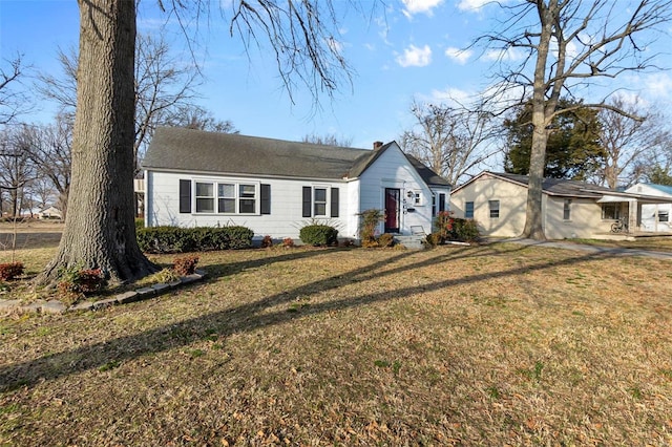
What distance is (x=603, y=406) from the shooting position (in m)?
2.45

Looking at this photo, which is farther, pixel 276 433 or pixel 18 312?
pixel 18 312

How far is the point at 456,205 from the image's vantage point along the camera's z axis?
23.3 m

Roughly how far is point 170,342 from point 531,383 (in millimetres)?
3630

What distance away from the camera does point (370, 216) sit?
12.4m

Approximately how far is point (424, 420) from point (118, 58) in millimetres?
6925

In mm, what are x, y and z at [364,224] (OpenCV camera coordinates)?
(1168, 21, 12695)

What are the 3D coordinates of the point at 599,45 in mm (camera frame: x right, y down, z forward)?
(12024, -8136, 14344)

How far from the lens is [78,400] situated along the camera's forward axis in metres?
2.44

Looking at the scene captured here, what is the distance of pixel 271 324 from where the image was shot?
400 cm

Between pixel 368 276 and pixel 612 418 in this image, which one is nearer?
pixel 612 418

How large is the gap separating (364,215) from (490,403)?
1045 cm

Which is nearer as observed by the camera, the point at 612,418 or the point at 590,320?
the point at 612,418

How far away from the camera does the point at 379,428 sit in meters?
2.17

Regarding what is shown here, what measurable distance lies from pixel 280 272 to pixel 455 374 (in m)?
4.88

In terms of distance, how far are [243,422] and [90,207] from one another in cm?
492

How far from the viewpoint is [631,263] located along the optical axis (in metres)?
8.54

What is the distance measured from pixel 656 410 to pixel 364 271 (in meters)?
5.36

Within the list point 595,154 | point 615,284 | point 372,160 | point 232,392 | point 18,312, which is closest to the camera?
point 232,392

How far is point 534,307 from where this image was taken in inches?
189

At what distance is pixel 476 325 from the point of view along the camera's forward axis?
4.07m

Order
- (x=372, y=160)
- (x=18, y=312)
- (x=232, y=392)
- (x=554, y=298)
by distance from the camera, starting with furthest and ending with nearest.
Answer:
(x=372, y=160) > (x=554, y=298) > (x=18, y=312) > (x=232, y=392)

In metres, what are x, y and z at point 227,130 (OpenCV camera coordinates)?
(-11.99, -10.25, 34.62)
